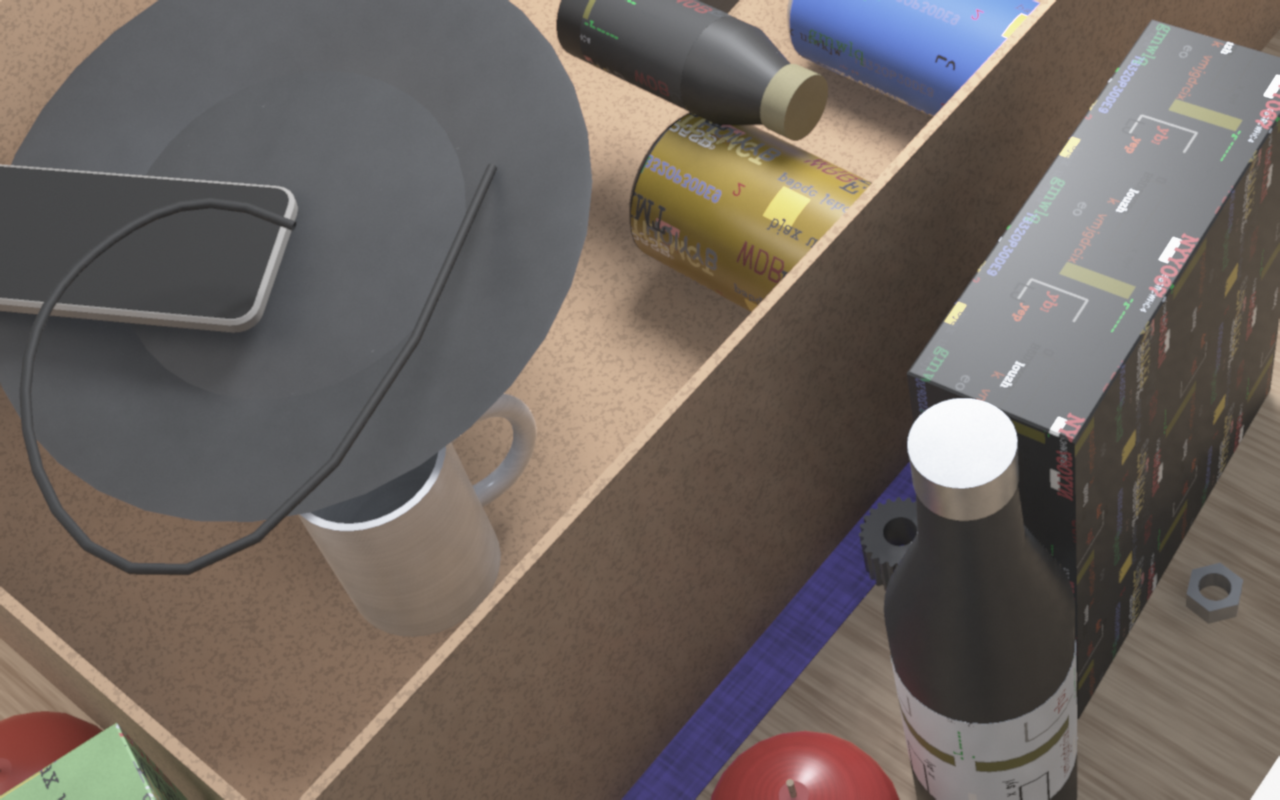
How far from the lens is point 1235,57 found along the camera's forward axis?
2.117 feet

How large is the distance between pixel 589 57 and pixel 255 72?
148 millimetres

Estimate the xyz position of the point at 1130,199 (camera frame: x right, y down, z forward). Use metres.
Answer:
(0.160, -0.066, 0.618)

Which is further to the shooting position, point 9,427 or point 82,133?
point 9,427

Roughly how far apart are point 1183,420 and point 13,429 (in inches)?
21.48

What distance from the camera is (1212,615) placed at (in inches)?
28.62

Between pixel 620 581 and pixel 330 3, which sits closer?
pixel 620 581

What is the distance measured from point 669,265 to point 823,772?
27.6cm

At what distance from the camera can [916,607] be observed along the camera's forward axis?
1.900 ft

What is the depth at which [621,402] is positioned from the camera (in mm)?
845

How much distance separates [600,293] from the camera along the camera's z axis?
88.5cm

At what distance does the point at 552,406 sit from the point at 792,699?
18.5cm

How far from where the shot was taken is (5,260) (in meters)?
0.792

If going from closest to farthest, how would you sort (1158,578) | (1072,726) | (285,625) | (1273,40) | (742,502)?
1. (1072,726)
2. (742,502)
3. (1158,578)
4. (285,625)
5. (1273,40)

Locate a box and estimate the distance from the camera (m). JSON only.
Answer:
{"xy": [1130, 321], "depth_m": 0.590}

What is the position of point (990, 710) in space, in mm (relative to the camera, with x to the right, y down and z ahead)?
(110, 98, 594)

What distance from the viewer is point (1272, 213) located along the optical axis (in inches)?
26.37

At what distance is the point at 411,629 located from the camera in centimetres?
78.9
